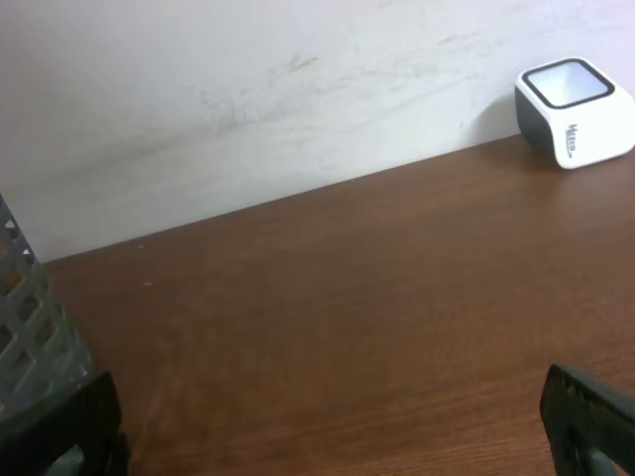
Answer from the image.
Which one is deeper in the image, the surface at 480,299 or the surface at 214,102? surface at 214,102
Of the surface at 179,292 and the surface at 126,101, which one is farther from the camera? surface at 126,101
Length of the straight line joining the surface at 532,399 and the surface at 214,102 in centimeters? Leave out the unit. 51
